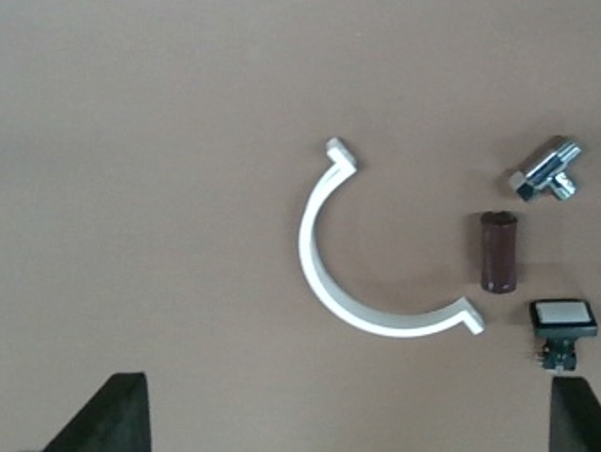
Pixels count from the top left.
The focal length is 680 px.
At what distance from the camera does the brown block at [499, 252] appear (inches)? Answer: 20.6 in.
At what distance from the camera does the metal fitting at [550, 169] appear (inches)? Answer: 19.6 in.
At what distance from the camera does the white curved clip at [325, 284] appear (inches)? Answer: 22.3 in.
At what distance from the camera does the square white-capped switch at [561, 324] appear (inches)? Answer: 21.1 in.
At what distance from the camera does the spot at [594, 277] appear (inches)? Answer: 21.5 in.
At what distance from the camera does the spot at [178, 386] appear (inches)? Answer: 25.5 in.
